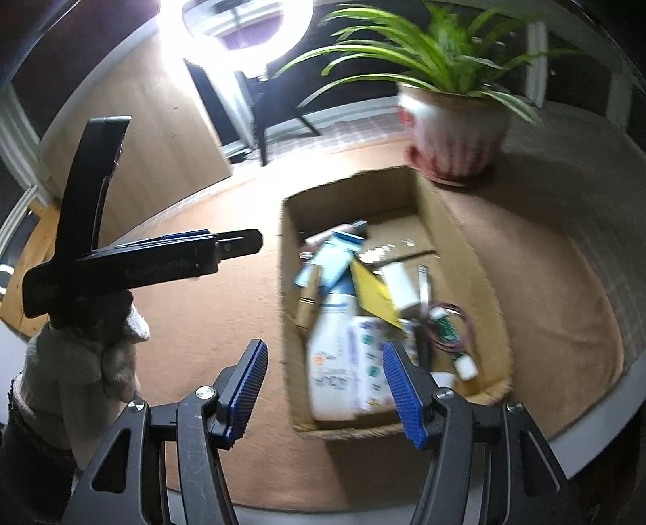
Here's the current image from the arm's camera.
closer to viewer the spot at (481,121) vs the spot at (192,255): The spot at (192,255)
distance camera to the spot at (531,291): 20.8 centimeters
the spot at (204,380) camera range: 26.0 centimeters
the spot at (432,418) depth from viewpoint: 6.7 centimeters
measured distance the spot at (481,121) to the spot at (531,291): 20.3 centimeters
Euclidean distance the spot at (275,477) to the spot at (192,255): 21.8 centimeters
